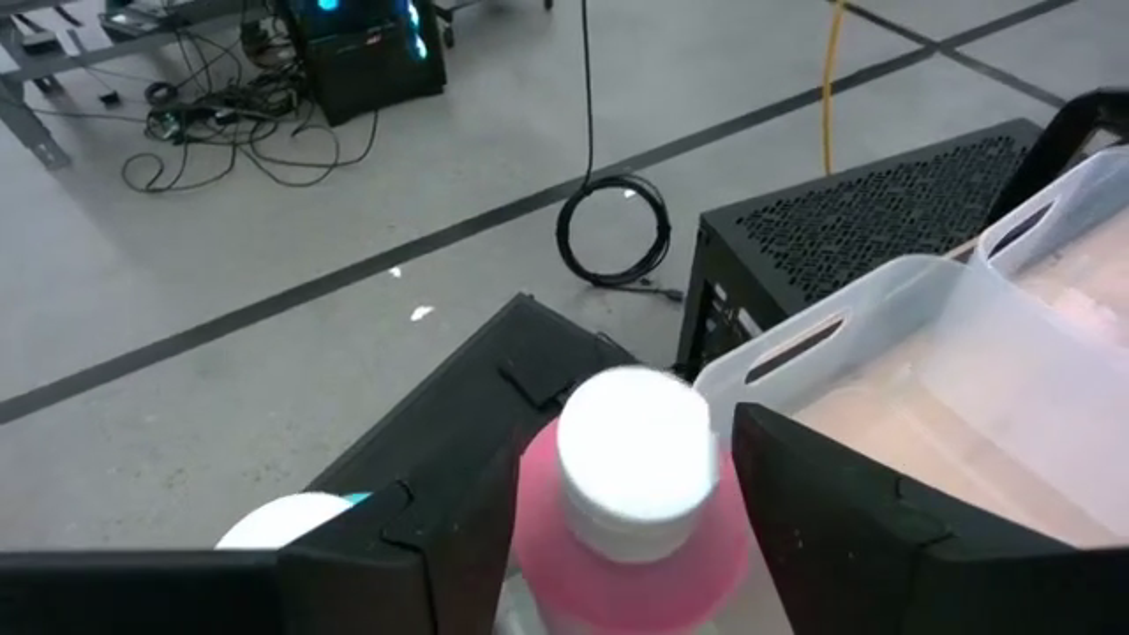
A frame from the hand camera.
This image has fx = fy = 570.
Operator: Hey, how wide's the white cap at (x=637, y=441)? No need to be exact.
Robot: That'd be about 1 in.
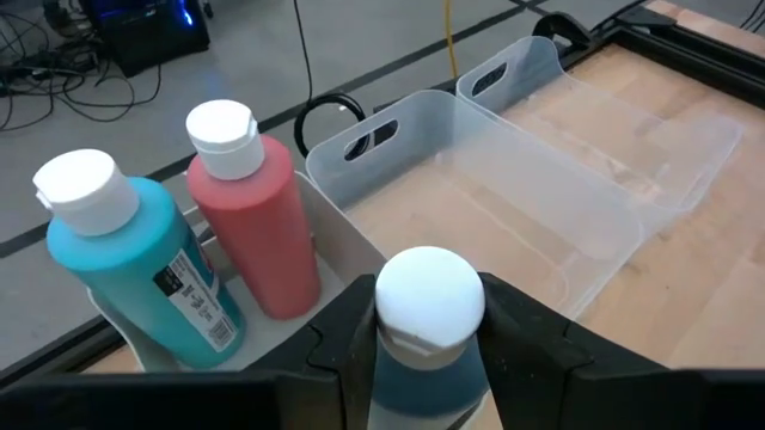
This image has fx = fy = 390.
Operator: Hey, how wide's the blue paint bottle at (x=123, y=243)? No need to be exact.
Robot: That'd be about 2 in.
